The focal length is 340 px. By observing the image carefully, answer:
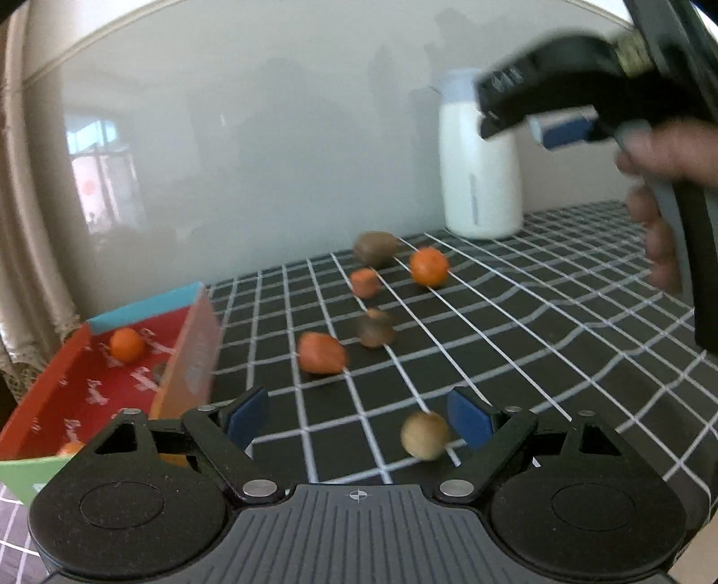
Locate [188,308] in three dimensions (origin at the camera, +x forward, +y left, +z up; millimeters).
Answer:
(330, 184, 2)

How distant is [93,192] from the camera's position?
0.422 metres

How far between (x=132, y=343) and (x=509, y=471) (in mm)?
360

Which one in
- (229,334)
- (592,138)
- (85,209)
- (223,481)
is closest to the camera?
(223,481)

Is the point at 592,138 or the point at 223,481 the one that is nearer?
the point at 223,481

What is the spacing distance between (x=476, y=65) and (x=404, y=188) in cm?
28.7

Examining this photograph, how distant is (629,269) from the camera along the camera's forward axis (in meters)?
0.320

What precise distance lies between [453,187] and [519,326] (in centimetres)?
27.6

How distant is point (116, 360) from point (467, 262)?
44.9cm

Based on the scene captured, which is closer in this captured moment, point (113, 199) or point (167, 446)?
point (167, 446)

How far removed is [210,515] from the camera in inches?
1.95

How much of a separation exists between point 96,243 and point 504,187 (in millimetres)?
687

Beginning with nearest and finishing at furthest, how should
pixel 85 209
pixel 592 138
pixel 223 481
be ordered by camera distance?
pixel 223 481, pixel 592 138, pixel 85 209

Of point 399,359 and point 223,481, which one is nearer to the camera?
point 223,481

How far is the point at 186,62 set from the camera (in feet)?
1.245

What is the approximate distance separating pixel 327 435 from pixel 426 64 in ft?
1.908

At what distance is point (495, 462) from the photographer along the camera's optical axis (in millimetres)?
68

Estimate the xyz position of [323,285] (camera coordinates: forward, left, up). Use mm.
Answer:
(417, 45, 32)

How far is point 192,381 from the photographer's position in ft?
0.699

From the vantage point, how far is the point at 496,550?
0.137ft

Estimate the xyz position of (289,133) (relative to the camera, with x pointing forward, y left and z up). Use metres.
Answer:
(0.470, 0.110, 0.280)

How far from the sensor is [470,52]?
1.495 feet

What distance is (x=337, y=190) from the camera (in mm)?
522
